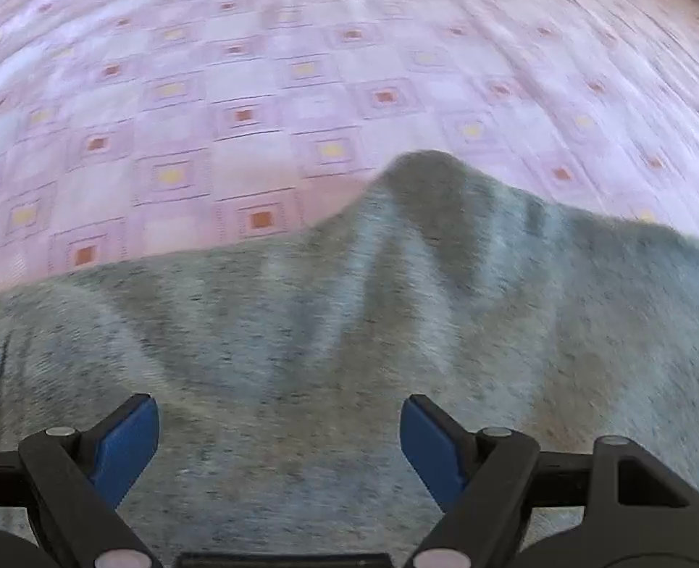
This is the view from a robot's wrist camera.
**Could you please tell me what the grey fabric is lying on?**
The grey fabric is lying on a pale pink and lilac cloth patterned with squares.

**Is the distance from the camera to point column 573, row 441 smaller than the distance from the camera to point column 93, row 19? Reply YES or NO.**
YES

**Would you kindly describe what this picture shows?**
A gripper with dark fingers and blue pads is held over a piece of soft, mottled grey fabric spread on a pale pink and lilac cloth with a pattern of squares.

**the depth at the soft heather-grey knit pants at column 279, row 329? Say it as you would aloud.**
two hundred fourteen millimetres

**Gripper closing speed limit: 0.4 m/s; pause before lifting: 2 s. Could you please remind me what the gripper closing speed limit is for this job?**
The gripper closing speed limit is 0.4 m/s.

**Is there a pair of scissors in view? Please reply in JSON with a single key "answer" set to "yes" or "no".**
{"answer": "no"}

